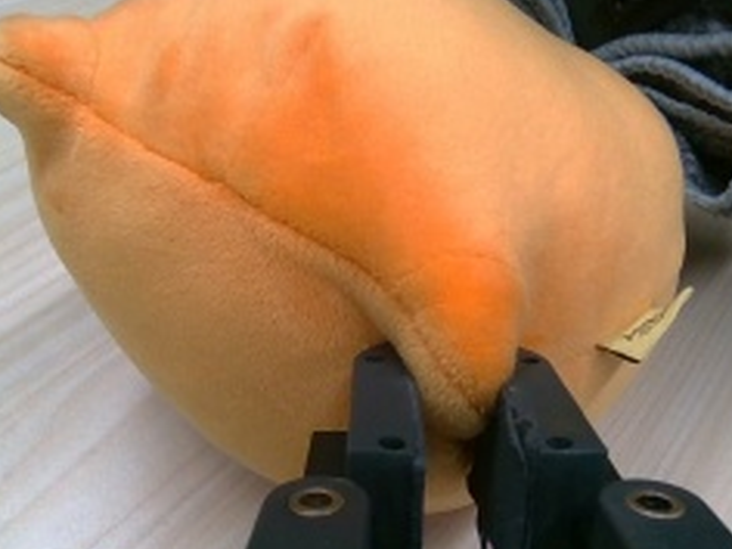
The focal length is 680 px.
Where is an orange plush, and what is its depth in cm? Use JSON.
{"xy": [348, 172], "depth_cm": 8.9}
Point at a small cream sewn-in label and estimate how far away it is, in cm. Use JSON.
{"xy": [637, 342], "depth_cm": 13.5}
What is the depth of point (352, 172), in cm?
8.9
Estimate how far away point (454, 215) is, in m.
0.089
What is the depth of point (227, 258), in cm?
9.6
